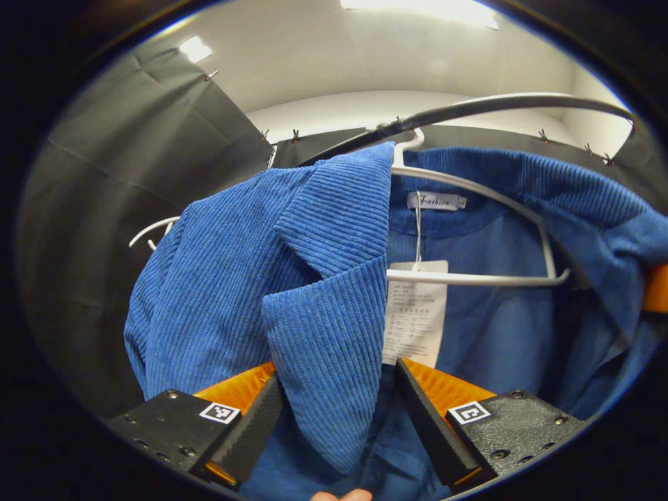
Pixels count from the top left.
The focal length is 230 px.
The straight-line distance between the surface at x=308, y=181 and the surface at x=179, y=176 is 73.1 cm.
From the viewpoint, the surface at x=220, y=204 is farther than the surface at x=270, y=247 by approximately 2.3 cm.
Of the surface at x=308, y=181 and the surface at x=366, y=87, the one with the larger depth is the surface at x=366, y=87.
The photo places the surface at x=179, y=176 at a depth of 59.4 cm.
